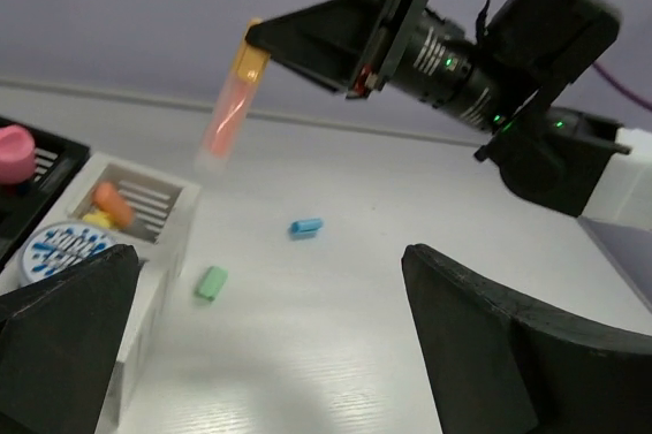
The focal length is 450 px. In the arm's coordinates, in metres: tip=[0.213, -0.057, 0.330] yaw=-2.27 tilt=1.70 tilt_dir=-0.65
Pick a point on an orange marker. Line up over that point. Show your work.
Orange marker: pixel (251, 61)
Going straight down, the gripper lands: below the picture
Error right in the picture ≈ -0.010 m
Error up in the picture ≈ 0.197 m
Picture right, in the arm's axes = (cos(yaw), sin(yaw)) = (cos(-2.27), sin(-2.27)) = (-0.644, -0.765)
Picture up, in the arm's axes = (-sin(yaw), cos(yaw)) = (0.765, -0.644)
Move = error right · picture right + error up · picture up = -0.010 · (-0.644, -0.765) + 0.197 · (0.765, -0.644) = (0.157, -0.119) m
Goal = tip + move = (0.213, -0.057) + (0.157, -0.119) = (0.370, -0.176) m
Distance to move = √(0.157² + (-0.119)²) = 0.197 m
Lined up before moving (within 0.02 m)? 0.197 ≥ 0.02, so no
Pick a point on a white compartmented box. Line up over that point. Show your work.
White compartmented box: pixel (164, 202)
Going straight down, the gripper lands: below the picture
Error right in the picture ≈ -0.055 m
Error up in the picture ≈ 0.224 m
Picture right, in the arm's axes = (cos(yaw), sin(yaw)) = (cos(-2.27), sin(-2.27)) = (-0.644, -0.765)
Picture up, in the arm's axes = (-sin(yaw), cos(yaw)) = (0.765, -0.644)
Move = error right · picture right + error up · picture up = -0.055 · (-0.644, -0.765) + 0.224 · (0.765, -0.644) = (0.207, -0.102) m
Goal = tip + move = (0.213, -0.057) + (0.207, -0.102) = (0.420, -0.159) m
Distance to move = √(0.207² + (-0.102)²) = 0.231 m
Lined up before moving (within 0.02 m)? 0.231 ≥ 0.02, so no
